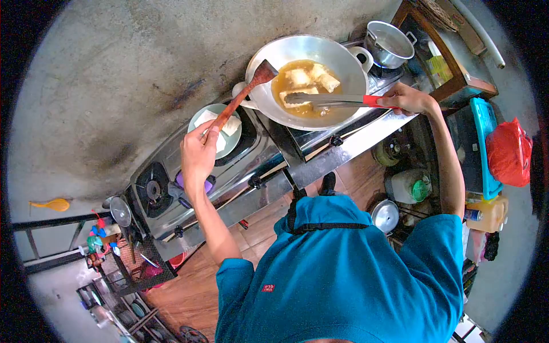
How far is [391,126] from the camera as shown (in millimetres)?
677

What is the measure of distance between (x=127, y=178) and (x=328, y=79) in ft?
3.426

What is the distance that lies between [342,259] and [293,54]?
0.613 metres

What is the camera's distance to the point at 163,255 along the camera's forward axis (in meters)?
0.766

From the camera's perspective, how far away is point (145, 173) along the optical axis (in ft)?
2.141

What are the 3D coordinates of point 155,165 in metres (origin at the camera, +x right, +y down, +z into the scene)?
(-0.535, -0.040, 0.647)

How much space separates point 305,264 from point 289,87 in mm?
536

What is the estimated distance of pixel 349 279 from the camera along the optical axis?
203mm

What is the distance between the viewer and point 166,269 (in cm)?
74.8

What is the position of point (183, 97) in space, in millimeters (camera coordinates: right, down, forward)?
(-338, -279, 528)

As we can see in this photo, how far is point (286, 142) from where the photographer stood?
66.5 centimetres

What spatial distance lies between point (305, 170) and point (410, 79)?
712mm

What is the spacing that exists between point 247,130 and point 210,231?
0.391 metres

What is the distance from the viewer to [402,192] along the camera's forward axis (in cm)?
110.5

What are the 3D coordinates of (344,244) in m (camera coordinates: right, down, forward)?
(0.141, 0.145, 0.323)

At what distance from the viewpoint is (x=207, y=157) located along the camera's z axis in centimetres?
29.2

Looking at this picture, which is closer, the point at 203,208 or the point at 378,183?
the point at 203,208

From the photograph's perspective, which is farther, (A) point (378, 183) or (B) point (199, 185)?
(A) point (378, 183)

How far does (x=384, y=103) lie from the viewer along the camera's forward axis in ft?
0.966

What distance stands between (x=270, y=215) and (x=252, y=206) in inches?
30.37
